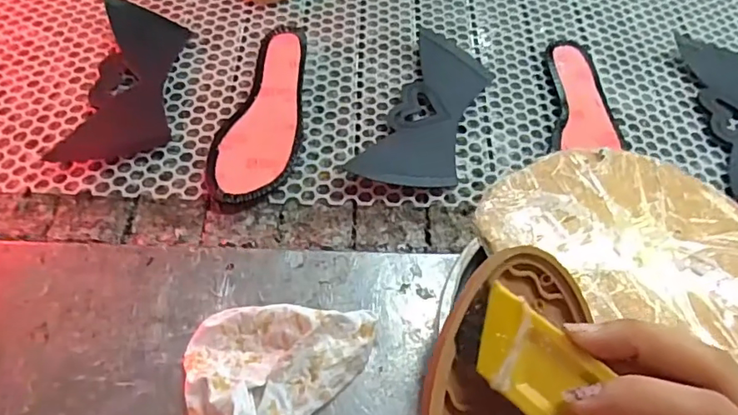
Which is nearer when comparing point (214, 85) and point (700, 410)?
point (700, 410)

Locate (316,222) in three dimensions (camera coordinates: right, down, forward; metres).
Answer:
(-0.046, 0.013, 0.476)

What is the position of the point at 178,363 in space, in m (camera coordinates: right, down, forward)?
(-0.134, 0.110, 0.376)

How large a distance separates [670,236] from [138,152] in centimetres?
45.0

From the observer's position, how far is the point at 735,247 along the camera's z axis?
0.372 metres

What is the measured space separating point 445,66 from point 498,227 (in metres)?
0.260

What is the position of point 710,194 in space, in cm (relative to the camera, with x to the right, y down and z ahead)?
(25.2, -1.0, 39.4)

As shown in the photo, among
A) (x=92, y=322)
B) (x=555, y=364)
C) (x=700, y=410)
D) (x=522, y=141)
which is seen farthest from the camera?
(x=522, y=141)

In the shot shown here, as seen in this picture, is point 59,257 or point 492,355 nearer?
point 492,355

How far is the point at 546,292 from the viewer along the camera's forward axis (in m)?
0.240

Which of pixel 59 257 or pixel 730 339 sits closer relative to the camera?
pixel 730 339

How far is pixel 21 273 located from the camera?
404 mm

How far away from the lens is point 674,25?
0.640 m

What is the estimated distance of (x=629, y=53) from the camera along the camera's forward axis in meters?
0.609

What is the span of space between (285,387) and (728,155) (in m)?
0.482

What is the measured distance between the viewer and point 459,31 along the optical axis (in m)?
0.615

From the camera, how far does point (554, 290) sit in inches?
9.45

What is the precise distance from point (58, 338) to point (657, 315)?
40.7 cm

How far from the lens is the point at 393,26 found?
61.4cm

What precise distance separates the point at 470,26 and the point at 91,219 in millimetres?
450

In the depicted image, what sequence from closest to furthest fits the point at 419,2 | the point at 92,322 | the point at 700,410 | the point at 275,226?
the point at 700,410
the point at 92,322
the point at 275,226
the point at 419,2

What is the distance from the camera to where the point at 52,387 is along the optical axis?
0.362 meters

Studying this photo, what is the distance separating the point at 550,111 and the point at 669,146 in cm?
12.3
